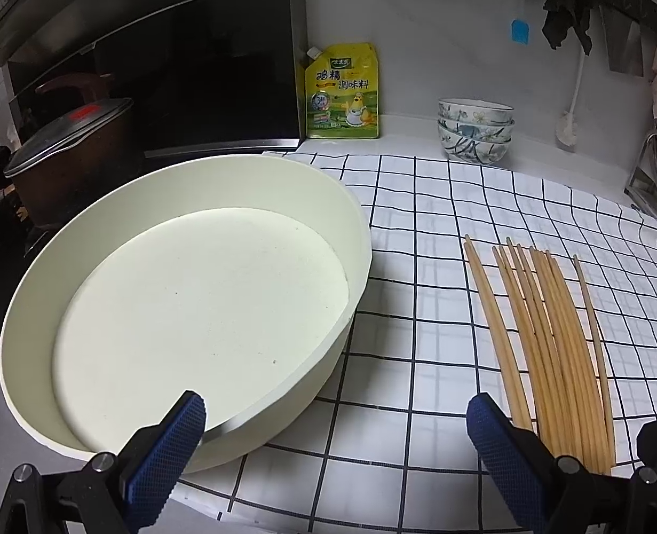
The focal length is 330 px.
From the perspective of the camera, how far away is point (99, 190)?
0.298m

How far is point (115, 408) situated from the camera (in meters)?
0.168

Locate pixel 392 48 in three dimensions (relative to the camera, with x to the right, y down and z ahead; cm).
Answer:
(10.3, -37.6, 45.9)

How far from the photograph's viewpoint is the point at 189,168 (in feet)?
1.002

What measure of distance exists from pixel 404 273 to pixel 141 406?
0.235 meters

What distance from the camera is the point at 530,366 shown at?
20.2 cm

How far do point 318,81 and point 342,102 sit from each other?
5.8cm

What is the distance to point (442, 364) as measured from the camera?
214mm

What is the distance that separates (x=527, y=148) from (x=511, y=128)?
5.72 inches

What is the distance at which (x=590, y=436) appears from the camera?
0.497ft

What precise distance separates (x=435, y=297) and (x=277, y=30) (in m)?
0.450

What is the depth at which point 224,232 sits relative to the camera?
0.301 meters

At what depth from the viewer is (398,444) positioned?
0.172m

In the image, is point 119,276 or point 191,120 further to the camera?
point 191,120

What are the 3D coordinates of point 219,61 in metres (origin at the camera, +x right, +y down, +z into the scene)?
(-0.181, -0.349, 0.449)

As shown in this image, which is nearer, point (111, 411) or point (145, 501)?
point (145, 501)

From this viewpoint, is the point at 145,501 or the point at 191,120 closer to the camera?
the point at 145,501
